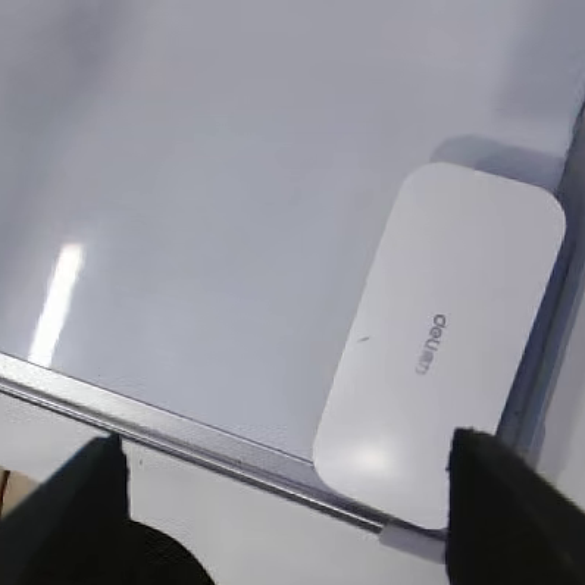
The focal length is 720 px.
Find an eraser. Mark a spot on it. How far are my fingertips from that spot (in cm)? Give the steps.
Where the fingertips would meet: at (283, 477), depth ≈ 12.1 cm
Eraser: at (443, 344), depth ≈ 25.4 cm
Ahead = object depth - fingertip depth = 25.4 - 12.1 = 13.3 cm
Right of the fingertips ≈ 5.5 cm
Down from the fingertips ≈ -1.9 cm
Distance = sqrt(ahead^2 + right^2 + down^2) = sqrt(13.3^2 + 5.5^2 + (-1.9)^2) = 14.5 cm
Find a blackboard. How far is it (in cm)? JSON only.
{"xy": [227, 177], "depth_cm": 31.8}
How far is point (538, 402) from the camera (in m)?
0.27
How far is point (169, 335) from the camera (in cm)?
32.1
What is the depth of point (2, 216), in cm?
34.9
